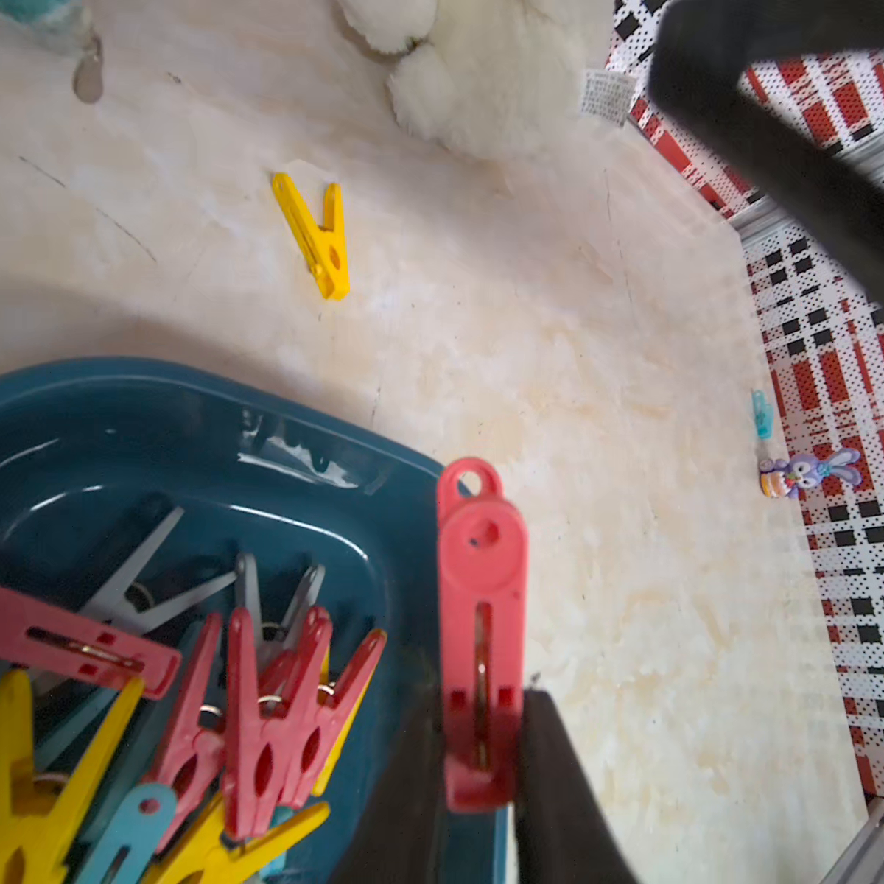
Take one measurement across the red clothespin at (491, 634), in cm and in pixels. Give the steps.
Actual span ≈ 1.4 cm
Edge pixels: (440, 636), (524, 634)
Apparent span = √((524 - 440)² + (636 - 634)²) = 84 px
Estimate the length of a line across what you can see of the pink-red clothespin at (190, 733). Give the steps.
Actual span ≈ 1.7 cm
Edge pixels: (166, 724), (224, 747)
Apparent span = √((224 - 166)² + (747 - 724)²) = 62 px
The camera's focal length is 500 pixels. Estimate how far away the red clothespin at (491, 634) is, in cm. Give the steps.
Distance = focal length × actual span / apparent span = 500 × 1.4 / 84 = 8.3 cm
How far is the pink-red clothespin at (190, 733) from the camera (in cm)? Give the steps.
Distance = focal length × actual span / apparent span = 500 × 1.7 / 62 = 13.7 cm
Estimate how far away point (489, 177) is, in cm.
34.4
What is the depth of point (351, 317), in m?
0.241
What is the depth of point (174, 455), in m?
0.156
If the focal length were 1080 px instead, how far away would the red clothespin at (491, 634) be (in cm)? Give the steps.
Distance = focal length × actual span / apparent span = 1080 × 1.4 / 84 = 18.0 cm
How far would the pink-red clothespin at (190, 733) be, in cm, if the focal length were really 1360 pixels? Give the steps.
Distance = focal length × actual span / apparent span = 1360 × 1.7 / 62 = 37.3 cm
